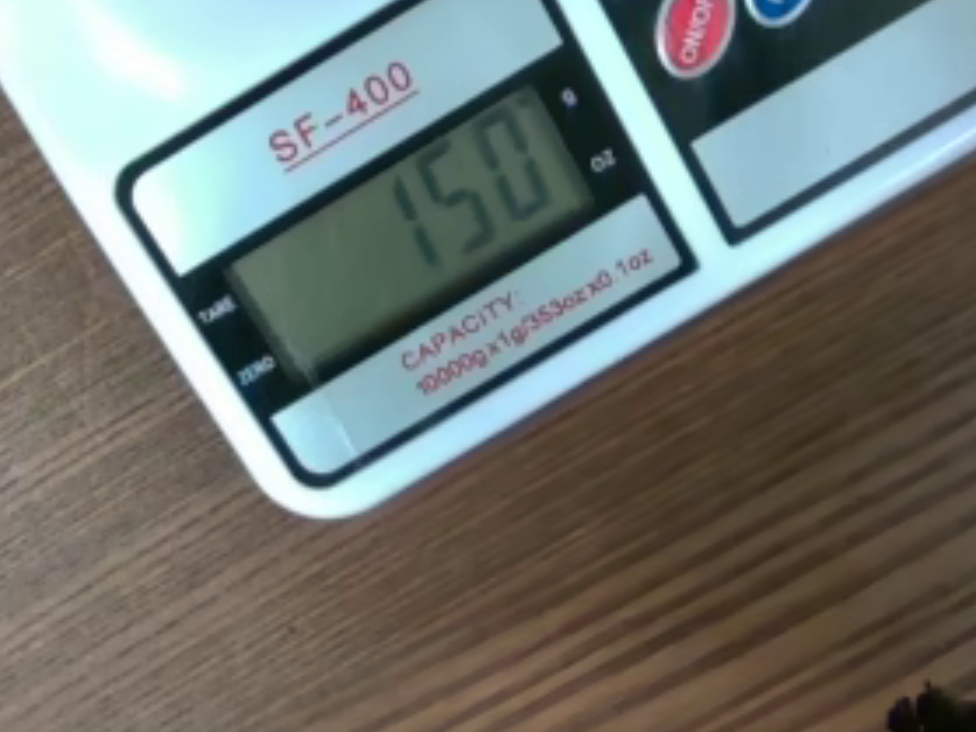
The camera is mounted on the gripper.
* **the scale range from camera (centimeters):** 16.3
* **the display at x=386, y=253 length estimate (centimeters):** 5.1
* **object width the display at x=386, y=253 (centimeters):** 2.0
